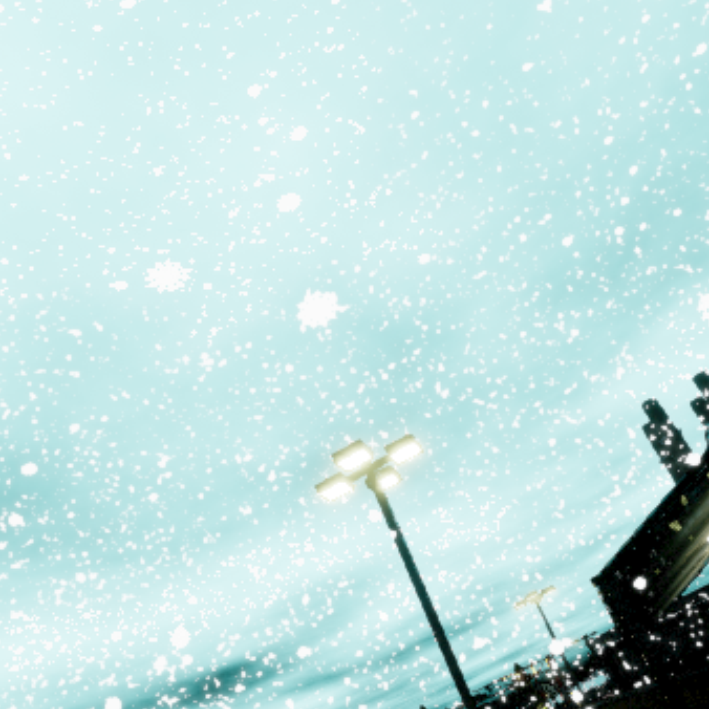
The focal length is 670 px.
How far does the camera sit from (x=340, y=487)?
1468 cm

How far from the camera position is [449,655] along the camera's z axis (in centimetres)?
1205

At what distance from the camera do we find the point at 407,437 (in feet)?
46.7

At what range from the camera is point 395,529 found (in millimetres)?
13670

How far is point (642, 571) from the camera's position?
14.2 metres

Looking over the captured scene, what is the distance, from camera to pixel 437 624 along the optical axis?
12.4 m

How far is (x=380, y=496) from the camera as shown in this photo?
14.2 meters
